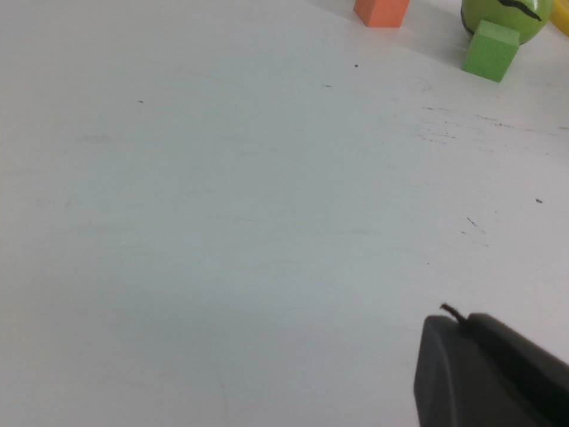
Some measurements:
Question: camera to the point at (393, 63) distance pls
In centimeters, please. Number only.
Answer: 47.0

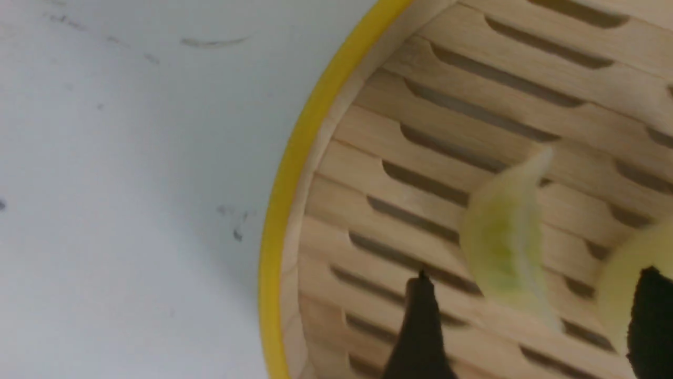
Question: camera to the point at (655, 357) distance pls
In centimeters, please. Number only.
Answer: 9.8

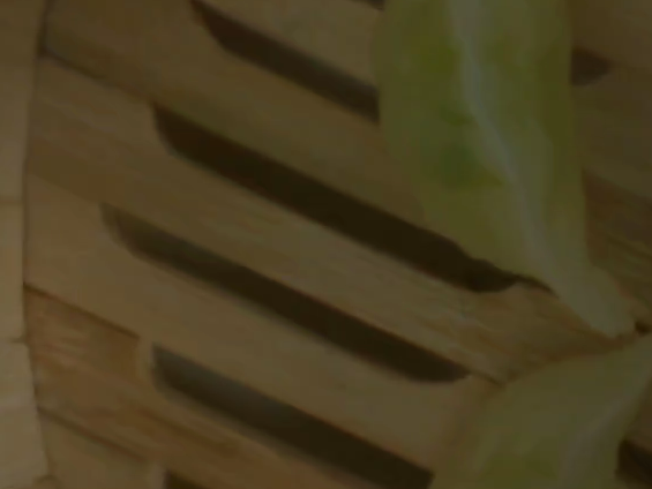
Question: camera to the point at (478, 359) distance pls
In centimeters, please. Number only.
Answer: 13.1

